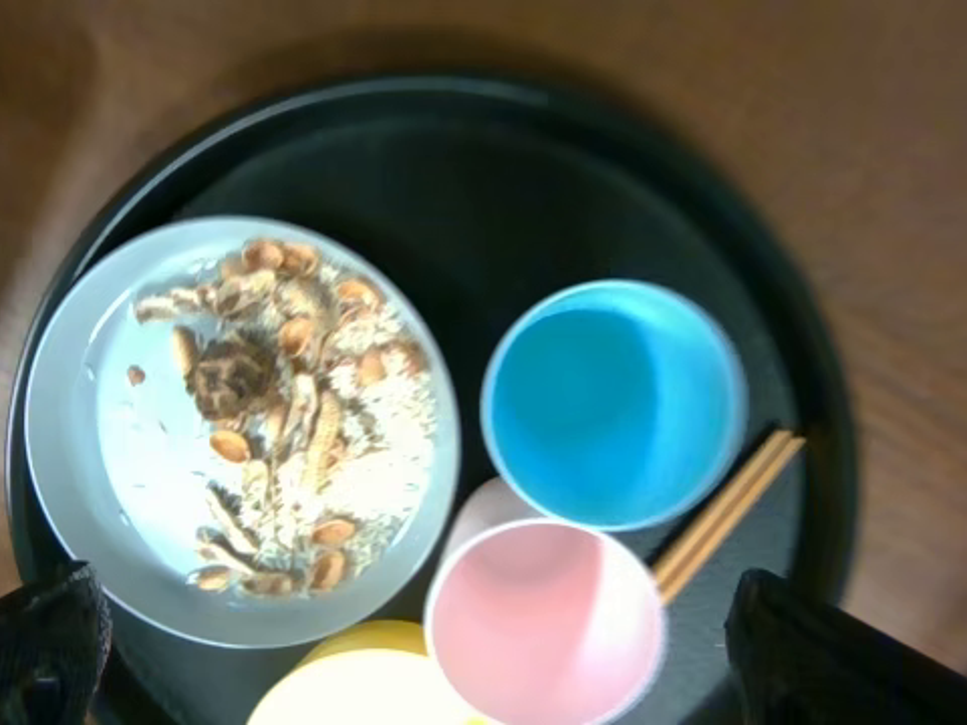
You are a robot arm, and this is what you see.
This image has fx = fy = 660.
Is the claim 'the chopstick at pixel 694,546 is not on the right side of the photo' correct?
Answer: no
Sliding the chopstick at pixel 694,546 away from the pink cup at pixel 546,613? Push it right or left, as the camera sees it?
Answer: right
